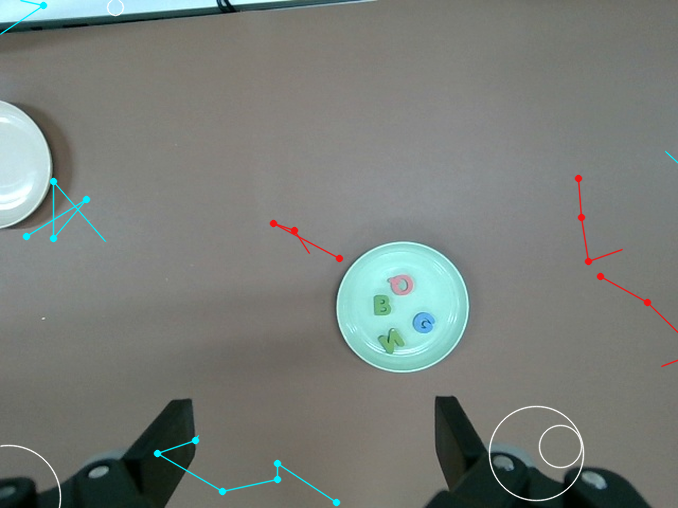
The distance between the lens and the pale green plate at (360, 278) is 63.1cm.
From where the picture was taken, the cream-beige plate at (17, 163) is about 62.2cm away.
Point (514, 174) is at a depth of 62.1cm.
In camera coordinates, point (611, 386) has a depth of 63.2cm.
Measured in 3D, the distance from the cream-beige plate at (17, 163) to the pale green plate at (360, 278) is 55.5cm.
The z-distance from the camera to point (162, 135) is 63.5cm.
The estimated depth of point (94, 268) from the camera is 65.1cm.
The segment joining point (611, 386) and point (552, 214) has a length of 28.6cm.
